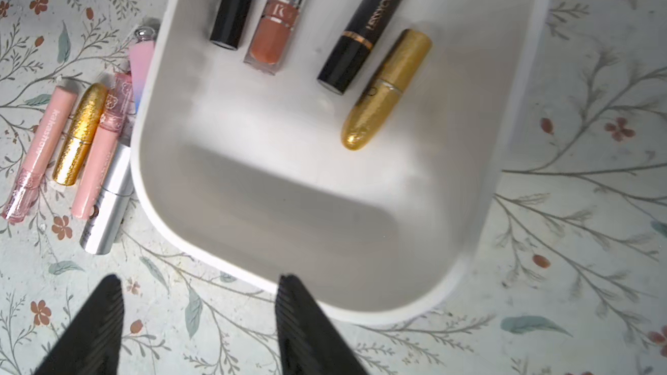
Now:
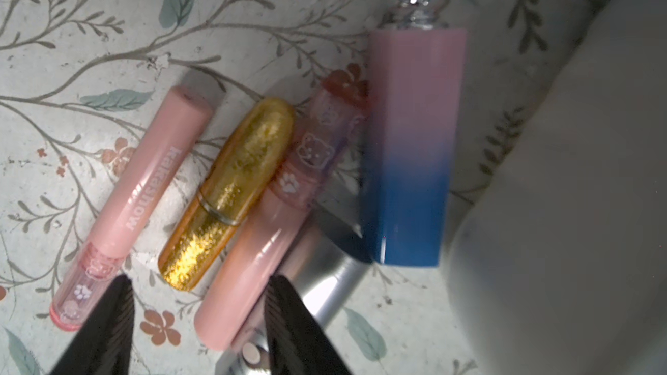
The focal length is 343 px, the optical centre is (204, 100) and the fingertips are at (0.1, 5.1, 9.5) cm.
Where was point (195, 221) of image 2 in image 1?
[69, 147]
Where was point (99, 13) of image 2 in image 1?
[33, 61]
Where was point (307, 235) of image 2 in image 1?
[115, 143]
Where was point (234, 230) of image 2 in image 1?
[87, 148]
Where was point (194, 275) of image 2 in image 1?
[69, 176]
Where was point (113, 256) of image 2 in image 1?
[32, 173]
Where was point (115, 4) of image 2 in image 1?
[39, 56]
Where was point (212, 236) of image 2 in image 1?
[75, 151]
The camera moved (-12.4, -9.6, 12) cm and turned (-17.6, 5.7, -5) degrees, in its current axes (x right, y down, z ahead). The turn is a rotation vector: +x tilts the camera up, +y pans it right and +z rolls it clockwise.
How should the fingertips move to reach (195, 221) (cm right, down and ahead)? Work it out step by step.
In image 1: (69, 147)
Lens distortion: small
Without the rotation = (69, 147) rotated by (17.6, -5.7, 5) degrees = (27, 26)
Disparity in y = 26 − 221 = -195 px
Pixels from centre = 26 − 100 = -74 px
Depth = (focal length × move down − pixels from centre × move ahead) / disparity = (343 × (-9.6) − (-74) × 12) / (-195) = (-3292.8 − (-888)) / (-195) = -2404.8 / (-195) = 12.3 cm
Right of the camera ≈ -0.3 cm
Down from the camera ≈ 4.0 cm
From the fingertips = (right, down, depth) − fingertips = (-0.3, 4.0, 12.3) − (0.1, 5.1, 9.5) = (-0.4, -1.1, 2.8) cm
Would the fingertips close on that exact spot? no
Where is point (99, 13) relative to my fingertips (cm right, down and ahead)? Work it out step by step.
In image 1: (33, 61)
Lens distortion: small
Without the rotation = (33, 61) rotated by (17.6, -5.7, 5) degrees = (-22, -79)
Disparity in x = -22 − 99 = -121 px
Pixels from centre = -22 − 204 = -226 px
Depth = (focal length × move right − pixels from centre × move ahead) / disparity = (343 × (-12.4) − (-226) × 12) / (-121) = (-4253.2 − (-2712)) / (-121) = -1541.2 / (-121) = 12.7 cm
Right of the camera ≈ -3.9 cm
Down from the camera ≈ -3.0 cm
From the fingertips = (right, down, depth) − fingertips = (-3.9, -3.0, 12.7) − (0.1, 5.1, 9.5) = (-4.0, -8.1, 3.2) cm
Would the fingertips close on that exact spot? no
